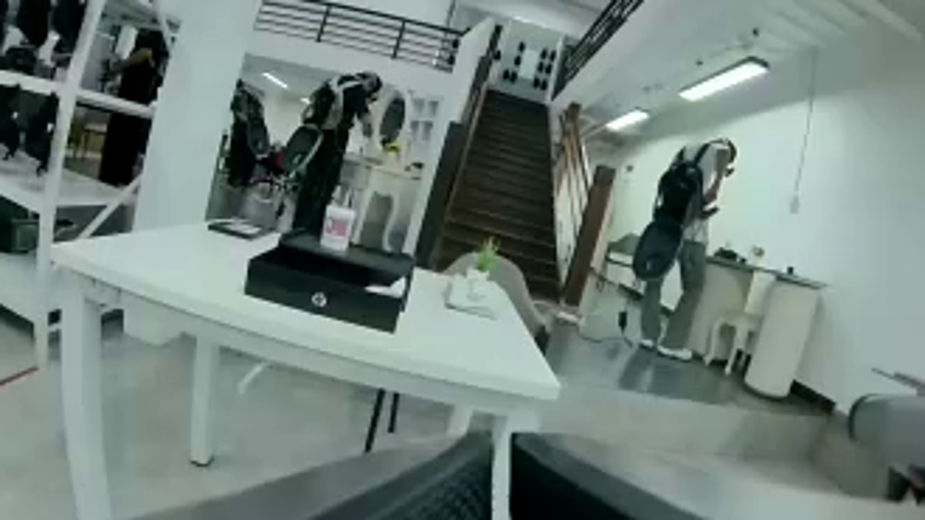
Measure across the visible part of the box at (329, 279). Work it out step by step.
Real span ≈ 23.9 cm
Opposite edges: (252, 262), (406, 296)
Apparent span = √((406 - 252)² + (296 - 262)²) = 158 px
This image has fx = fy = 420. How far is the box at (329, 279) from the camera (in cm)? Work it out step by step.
Depth = focal length × real span / apparent span = 420 × 23.9 / 158 = 63.5 cm
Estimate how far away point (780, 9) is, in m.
2.61
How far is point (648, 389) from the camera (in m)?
2.11
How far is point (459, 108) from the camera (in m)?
3.91
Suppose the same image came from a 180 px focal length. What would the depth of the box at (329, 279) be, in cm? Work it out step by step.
Depth = focal length × real span / apparent span = 180 × 23.9 / 158 = 27.2 cm
